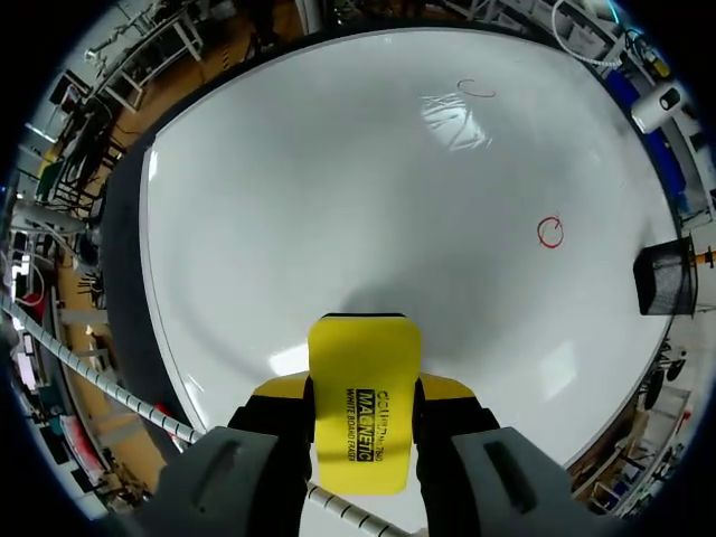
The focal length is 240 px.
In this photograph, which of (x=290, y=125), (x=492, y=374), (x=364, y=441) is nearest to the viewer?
(x=364, y=441)

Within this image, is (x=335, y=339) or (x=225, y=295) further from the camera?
(x=225, y=295)

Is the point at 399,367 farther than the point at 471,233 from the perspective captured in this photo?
No

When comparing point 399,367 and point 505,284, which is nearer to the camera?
point 399,367

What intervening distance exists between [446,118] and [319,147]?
0.112 m

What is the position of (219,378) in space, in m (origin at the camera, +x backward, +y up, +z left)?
(-0.146, -0.082, 0.113)

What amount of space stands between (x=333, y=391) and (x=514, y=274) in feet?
0.466

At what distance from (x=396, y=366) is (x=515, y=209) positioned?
0.487 feet

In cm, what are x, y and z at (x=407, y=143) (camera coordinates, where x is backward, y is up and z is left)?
(-16.0, 10.0, -3.4)

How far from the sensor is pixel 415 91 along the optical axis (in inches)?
6.56

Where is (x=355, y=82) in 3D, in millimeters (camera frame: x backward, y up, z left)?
(-171, 183, 8)

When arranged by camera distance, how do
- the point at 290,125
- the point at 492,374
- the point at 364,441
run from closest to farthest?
the point at 364,441 < the point at 492,374 < the point at 290,125

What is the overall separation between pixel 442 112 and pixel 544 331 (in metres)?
0.201

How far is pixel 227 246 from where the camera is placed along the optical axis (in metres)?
0.157

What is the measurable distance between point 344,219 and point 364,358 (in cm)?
9.6

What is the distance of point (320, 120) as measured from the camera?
0.166m

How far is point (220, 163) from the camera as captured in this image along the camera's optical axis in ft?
0.548

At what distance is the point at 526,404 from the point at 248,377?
216 mm

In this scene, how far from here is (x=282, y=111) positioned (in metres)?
0.170

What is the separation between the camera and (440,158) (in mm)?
158

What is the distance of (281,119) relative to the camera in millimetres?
169

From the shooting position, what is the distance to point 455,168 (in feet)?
0.513

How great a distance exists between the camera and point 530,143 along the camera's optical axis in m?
0.157
